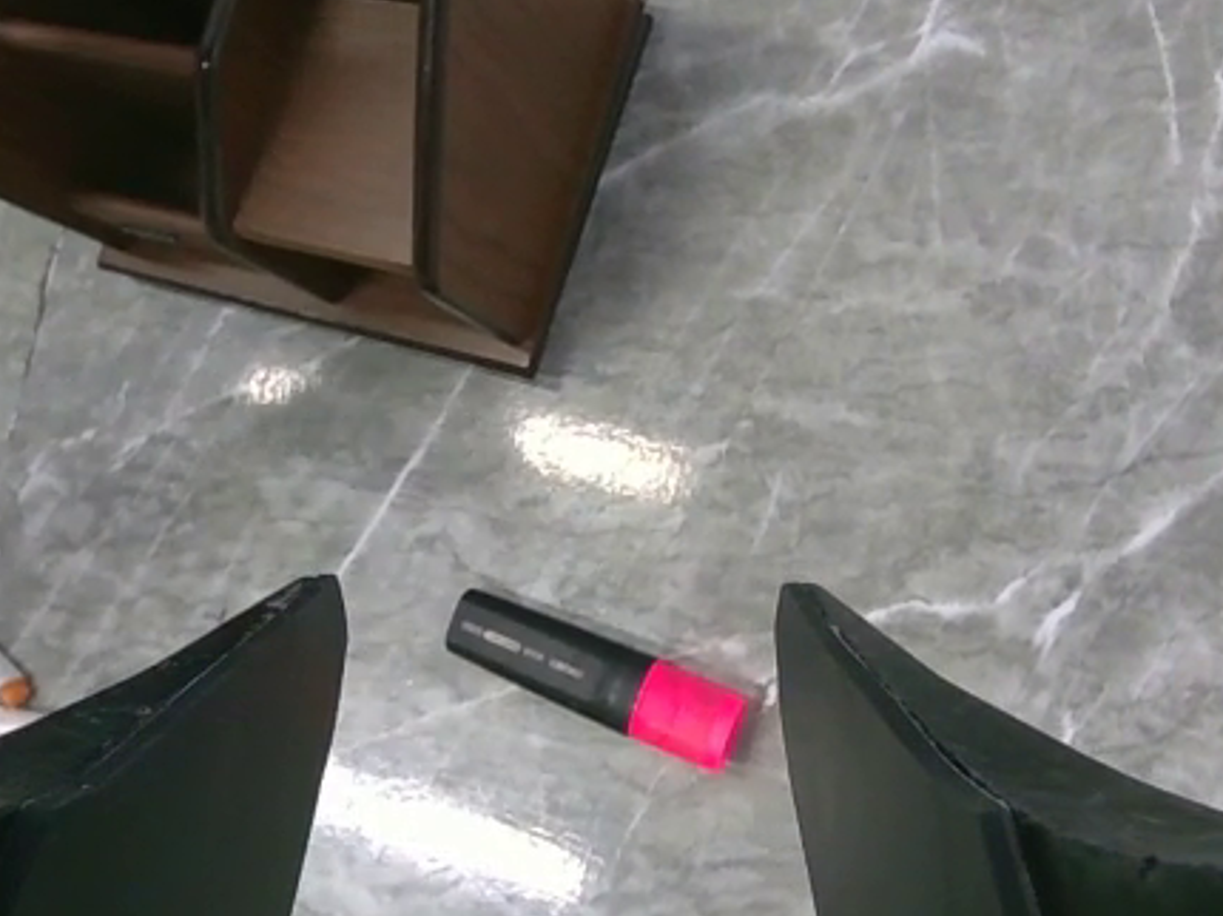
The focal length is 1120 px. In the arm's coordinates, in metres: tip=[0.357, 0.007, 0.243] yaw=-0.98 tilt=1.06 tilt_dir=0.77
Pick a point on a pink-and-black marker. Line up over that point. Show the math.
Pink-and-black marker: pixel (644, 698)
Going straight down, the gripper lands at: (797, 629)
Error right in the picture ~ -0.047 m
Error up in the picture ~ -0.022 m
Picture right, in the arm's axes = (cos(yaw), sin(yaw)) = (cos(-0.98), sin(-0.98)) = (0.557, -0.830)
Picture up, in the arm's axes = (-sin(yaw), cos(yaw)) = (0.830, 0.557)
Move = error right * picture right + error up * picture up = -0.047 * (0.557, -0.830) + (-0.022) * (0.830, 0.557) = (-0.044, 0.027) m
Goal = tip + move = (0.357, 0.007) + (-0.044, 0.027) = (0.313, 0.034) m
Distance to move = sqrt((-0.044)**2 + 0.027**2) = 0.052 m
Lined up before moving (within 0.02 m)? 0.052 >= 0.02, so no
